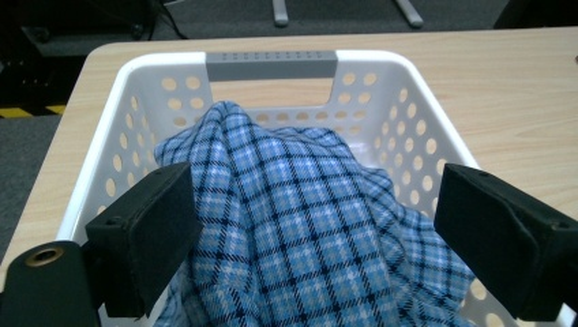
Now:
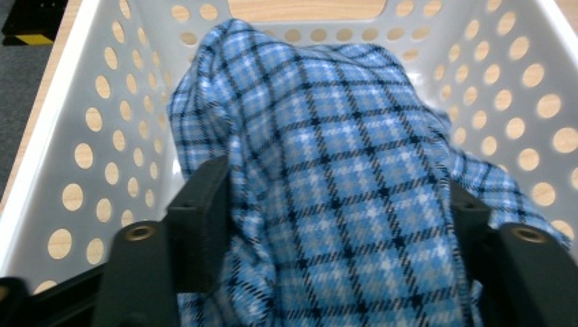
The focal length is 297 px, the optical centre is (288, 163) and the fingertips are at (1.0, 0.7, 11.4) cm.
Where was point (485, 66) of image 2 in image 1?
[405, 138]
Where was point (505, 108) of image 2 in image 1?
[419, 169]
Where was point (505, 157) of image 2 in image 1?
[424, 205]
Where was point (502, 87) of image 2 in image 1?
[416, 154]
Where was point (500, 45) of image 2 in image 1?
[411, 125]
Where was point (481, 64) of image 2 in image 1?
[402, 137]
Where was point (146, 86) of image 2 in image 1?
[146, 159]
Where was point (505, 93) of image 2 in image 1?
[418, 158]
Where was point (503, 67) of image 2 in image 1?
[415, 140]
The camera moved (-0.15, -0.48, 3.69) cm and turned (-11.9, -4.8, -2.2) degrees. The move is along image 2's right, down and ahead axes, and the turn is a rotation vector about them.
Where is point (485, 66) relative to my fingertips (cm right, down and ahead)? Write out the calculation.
Match in image 1: (405, 138)
Lens distortion: small
Corrected for the turn = (405, 138) rotated by (11.9, 4.8, 2.2) degrees = (442, 77)
Shift in x = 442 - 485 = -43 px
Pixels from centre = 442 - 288 = 154 px
Depth = (focal length * move right - pixels from centre * move ahead) / shift = (297 * (-0.15) - 154 * 3.69) / (-43) = (-44.55 - 568.26) / (-43) = -612.81 / (-43) = 14.3 cm
Right of the camera = (x - centre x) * depth / focal length = (485 - 288) * 14.3 / 297 = 9.5 cm
Down from the camera = (y - centre y) * depth / focal length = (66 - 163) * 14.3 / 297 = -4.7 cm
Offset = (right, down, depth) - fingertips = (9.5, -4.7, 14.3) - (1.0, 0.7, 11.4) = (8.5, -5.4, 2.9) cm
If I closed now, would that point be between the fingertips? no
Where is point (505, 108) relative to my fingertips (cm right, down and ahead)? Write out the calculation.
Match in image 1: (419, 169)
Lens distortion: small
Corrected for the turn = (419, 169) rotated by (11.9, 4.8, 2.2) degrees = (453, 111)
Shift in x = 453 - 505 = -52 px
Pixels from centre = 453 - 288 = 165 px
Depth = (focal length * move right - pixels from centre * move ahead) / shift = (297 * (-0.15) - 165 * 3.69) / (-52) = (-44.55 - 608.85) / (-52) = -653.4 / (-52) = 12.6 cm
Right of the camera = (x - centre x) * depth / focal length = (505 - 288) * 12.6 / 297 = 9.2 cm
Down from the camera = (y - centre y) * depth / focal length = (108 - 163) * 12.6 / 297 = -2.3 cm
Offset = (right, down, depth) - fingertips = (9.2, -2.3, 12.6) - (1.0, 0.7, 11.4) = (8.2, -3.0, 1.2) cm
If I closed now, would that point be between the fingertips? no
